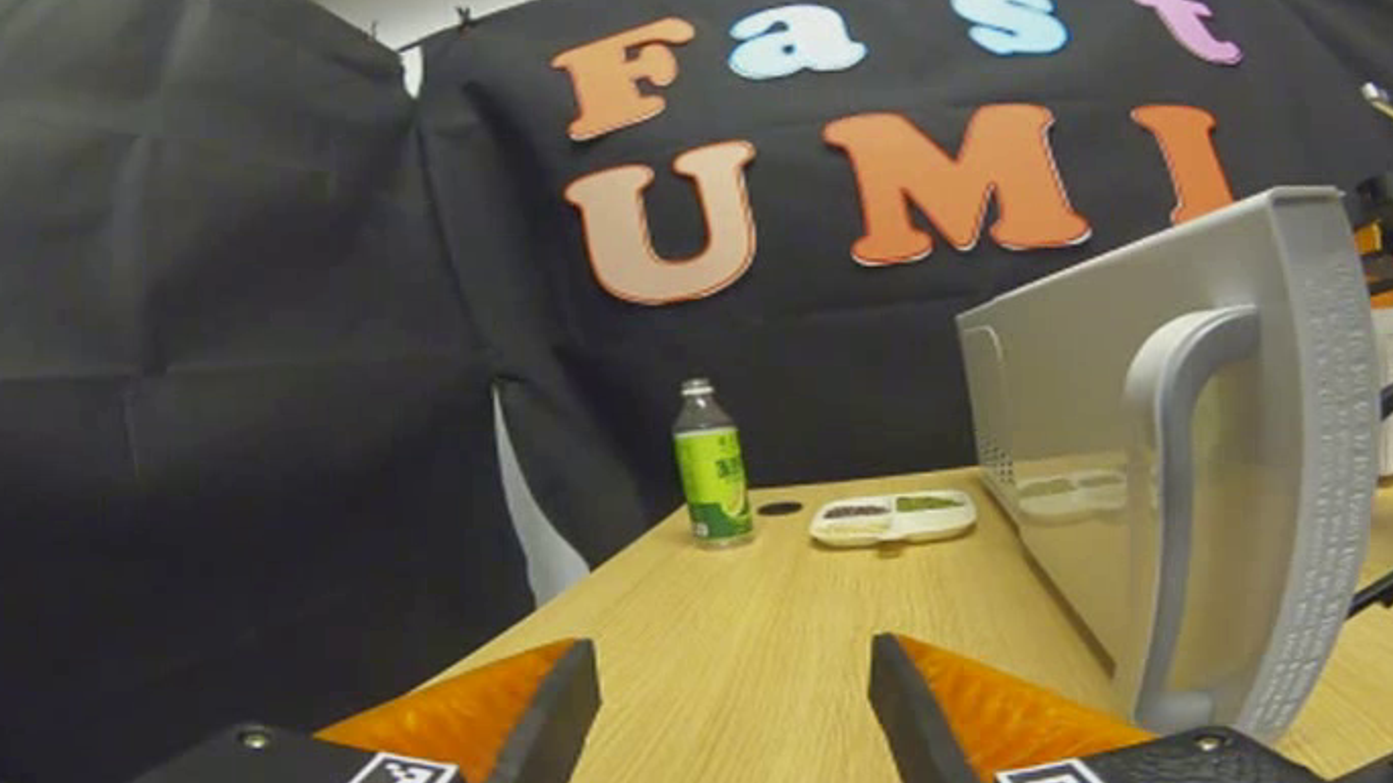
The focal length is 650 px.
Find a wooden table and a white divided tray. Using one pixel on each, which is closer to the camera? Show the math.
Wooden table: at (739, 710), depth ≈ 31.5 cm
White divided tray: at (895, 521), depth ≈ 62.0 cm
Depths: 31.5 < 62.0
Answer: wooden table
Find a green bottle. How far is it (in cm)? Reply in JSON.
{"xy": [710, 466], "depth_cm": 62.4}
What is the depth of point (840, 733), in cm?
27.6
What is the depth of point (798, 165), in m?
0.938
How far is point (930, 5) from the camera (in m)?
0.830
